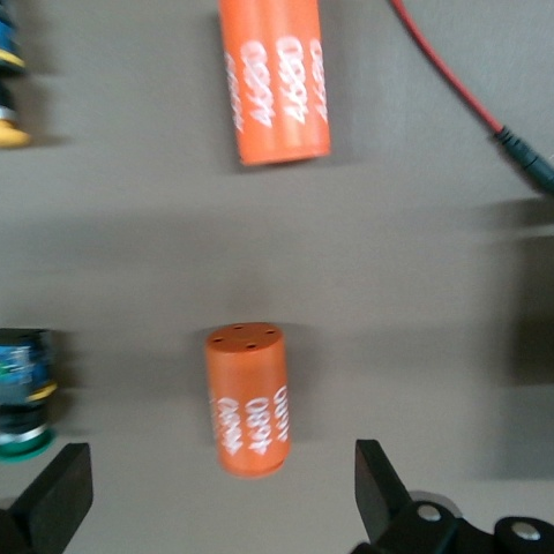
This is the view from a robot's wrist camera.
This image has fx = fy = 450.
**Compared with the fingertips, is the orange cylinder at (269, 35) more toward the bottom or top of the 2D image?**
top

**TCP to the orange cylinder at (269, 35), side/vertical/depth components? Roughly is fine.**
0.02 m right, 0.17 m up and 0.05 m forward

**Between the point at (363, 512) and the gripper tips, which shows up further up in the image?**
the gripper tips

